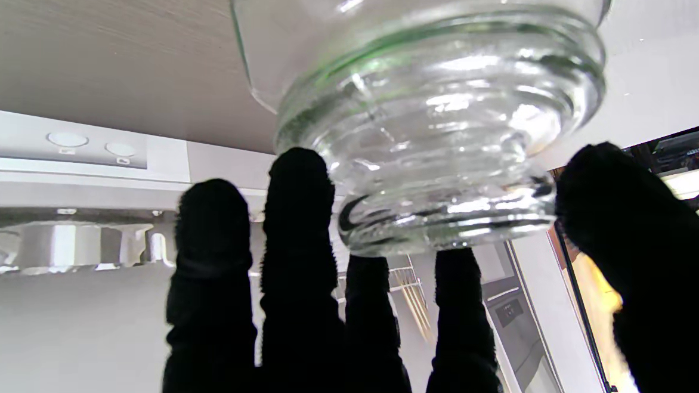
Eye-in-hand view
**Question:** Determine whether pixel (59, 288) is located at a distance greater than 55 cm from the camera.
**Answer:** no

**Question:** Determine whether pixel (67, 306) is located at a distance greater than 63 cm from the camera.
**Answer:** no

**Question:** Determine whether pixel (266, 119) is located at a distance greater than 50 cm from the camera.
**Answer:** no

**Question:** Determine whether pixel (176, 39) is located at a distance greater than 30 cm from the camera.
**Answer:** no

